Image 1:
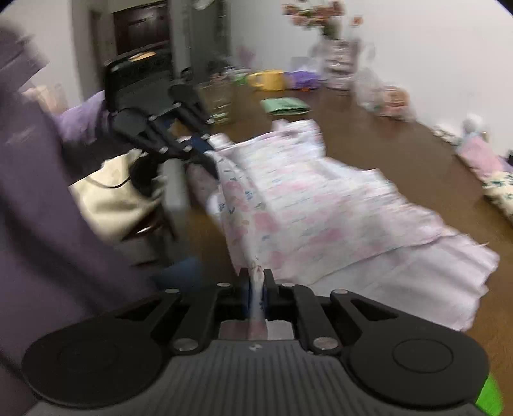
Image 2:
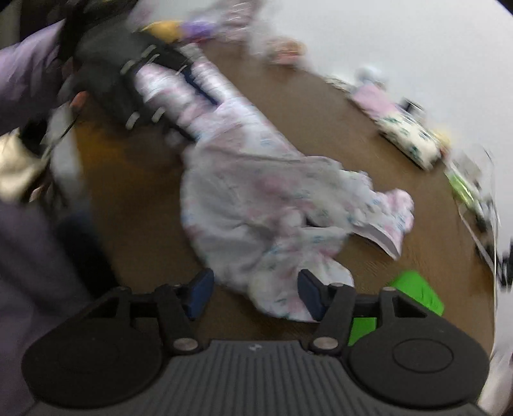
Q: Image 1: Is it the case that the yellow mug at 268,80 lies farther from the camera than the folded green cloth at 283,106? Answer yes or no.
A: yes
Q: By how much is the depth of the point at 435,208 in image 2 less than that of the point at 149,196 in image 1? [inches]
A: 17.6in
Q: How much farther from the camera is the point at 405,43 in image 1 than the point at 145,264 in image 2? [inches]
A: 16.9in
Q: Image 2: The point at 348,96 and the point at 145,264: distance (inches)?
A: about 28.1in
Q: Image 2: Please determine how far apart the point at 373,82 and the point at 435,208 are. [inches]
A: about 17.8in
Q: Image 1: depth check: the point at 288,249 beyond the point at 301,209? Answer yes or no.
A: no
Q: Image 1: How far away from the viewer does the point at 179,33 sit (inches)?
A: about 109.0in
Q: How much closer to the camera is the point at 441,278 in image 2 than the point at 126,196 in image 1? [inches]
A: 18.4in
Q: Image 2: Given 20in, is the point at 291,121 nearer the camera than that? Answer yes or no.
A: yes
